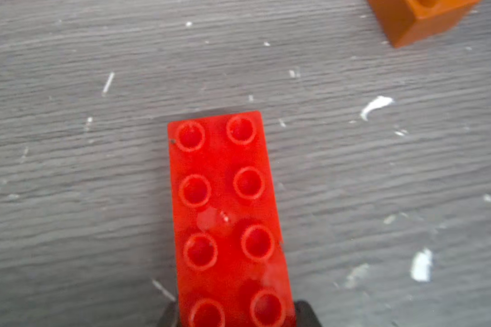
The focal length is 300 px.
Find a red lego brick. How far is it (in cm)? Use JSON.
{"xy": [231, 270], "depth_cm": 8.5}
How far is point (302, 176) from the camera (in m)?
0.118
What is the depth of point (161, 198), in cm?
11.2
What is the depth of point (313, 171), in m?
0.119
